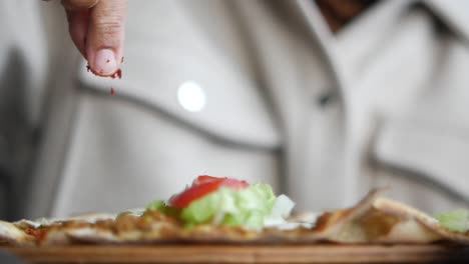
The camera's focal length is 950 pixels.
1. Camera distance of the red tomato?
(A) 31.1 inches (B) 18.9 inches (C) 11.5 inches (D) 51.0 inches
B
